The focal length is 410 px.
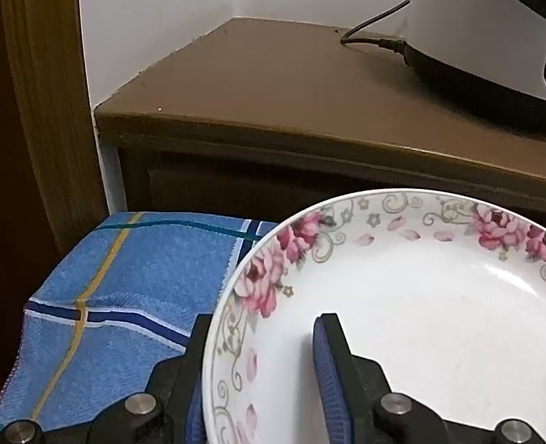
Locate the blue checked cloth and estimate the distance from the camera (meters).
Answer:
(108,315), 0.183 meters

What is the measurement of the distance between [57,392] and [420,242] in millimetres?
170

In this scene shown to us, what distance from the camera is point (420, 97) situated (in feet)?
1.088

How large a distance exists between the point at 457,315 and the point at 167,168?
22.4 cm

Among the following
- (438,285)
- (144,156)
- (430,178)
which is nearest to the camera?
(438,285)

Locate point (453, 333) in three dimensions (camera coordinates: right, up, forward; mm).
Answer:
(68, -42, 139)

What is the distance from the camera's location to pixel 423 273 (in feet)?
0.511

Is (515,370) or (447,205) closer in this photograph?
(515,370)

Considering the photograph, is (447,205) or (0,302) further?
(0,302)

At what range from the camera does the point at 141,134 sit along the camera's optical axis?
0.272 meters

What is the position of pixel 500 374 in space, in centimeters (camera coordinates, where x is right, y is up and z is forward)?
(8.5, -5.7, 12.7)

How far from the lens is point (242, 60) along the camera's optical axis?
1.225ft

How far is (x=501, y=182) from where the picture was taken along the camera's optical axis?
0.246 meters

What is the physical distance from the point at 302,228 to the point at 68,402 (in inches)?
4.73

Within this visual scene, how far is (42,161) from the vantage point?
21.0 centimetres

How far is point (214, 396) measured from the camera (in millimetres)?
84

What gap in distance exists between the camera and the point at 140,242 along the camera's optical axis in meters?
0.229

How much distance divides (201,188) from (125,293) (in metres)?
0.124
